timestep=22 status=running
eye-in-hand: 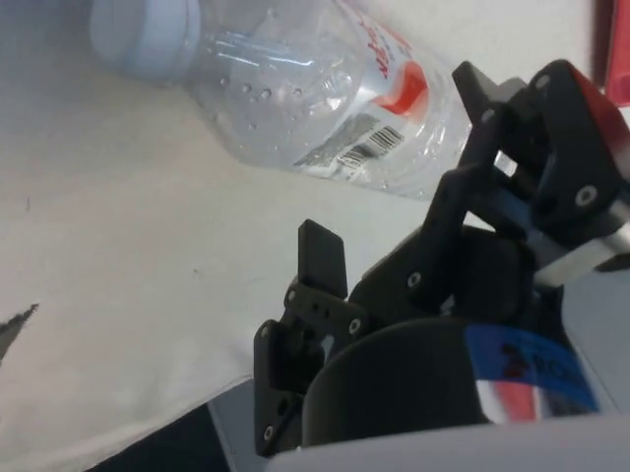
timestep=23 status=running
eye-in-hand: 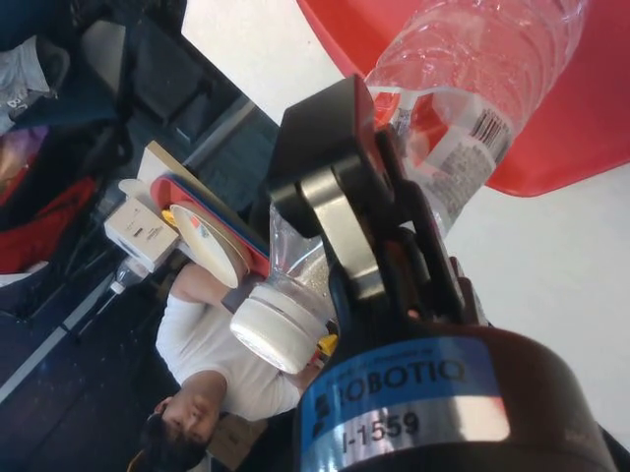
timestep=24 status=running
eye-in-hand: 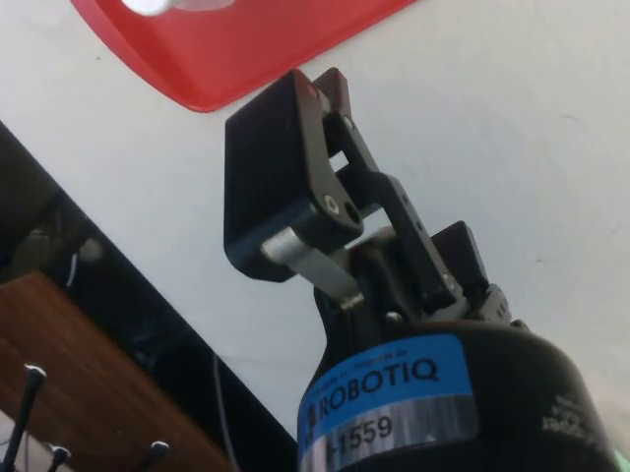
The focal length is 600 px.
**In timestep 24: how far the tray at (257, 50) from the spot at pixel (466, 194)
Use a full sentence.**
The distance of the tray at (257, 50) from the spot at pixel (466, 194) is about 241 mm.

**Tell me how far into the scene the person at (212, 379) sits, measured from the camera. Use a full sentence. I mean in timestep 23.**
The person at (212, 379) has a depth from the camera of 1899 mm.

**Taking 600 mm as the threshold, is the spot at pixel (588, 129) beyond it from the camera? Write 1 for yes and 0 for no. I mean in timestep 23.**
0

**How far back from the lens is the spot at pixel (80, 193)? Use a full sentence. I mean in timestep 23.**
The range from the camera to the spot at pixel (80, 193) is 2626 mm.

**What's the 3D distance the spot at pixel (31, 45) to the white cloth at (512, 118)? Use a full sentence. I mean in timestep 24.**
The distance separating the spot at pixel (31, 45) and the white cloth at (512, 118) is roughly 466 mm.

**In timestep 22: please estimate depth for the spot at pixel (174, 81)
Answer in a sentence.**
The distance from the camera to the spot at pixel (174, 81) comes out to 186 mm.

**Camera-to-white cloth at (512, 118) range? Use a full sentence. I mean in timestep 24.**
Looking through the camera, the white cloth at (512, 118) is about 531 mm away.

